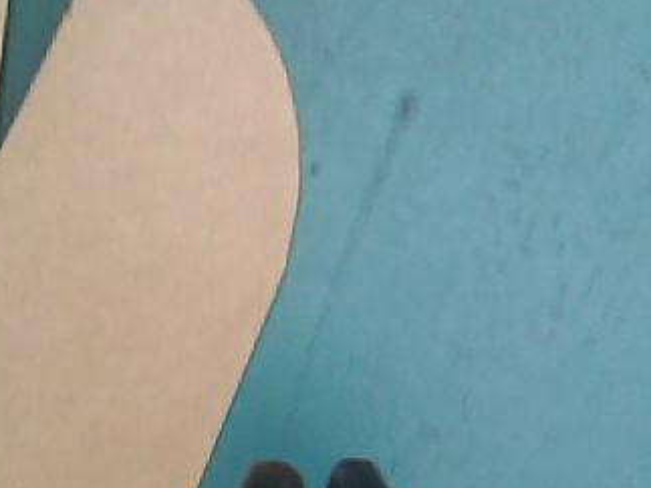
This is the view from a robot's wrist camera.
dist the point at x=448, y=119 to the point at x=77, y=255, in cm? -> Roughly 13.1 centimetres
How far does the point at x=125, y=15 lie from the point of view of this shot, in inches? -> Roughly 13.2 inches
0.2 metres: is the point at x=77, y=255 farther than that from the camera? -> Yep
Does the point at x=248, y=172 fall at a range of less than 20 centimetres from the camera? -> Nope
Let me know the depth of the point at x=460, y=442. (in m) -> Roughly 0.320 metres
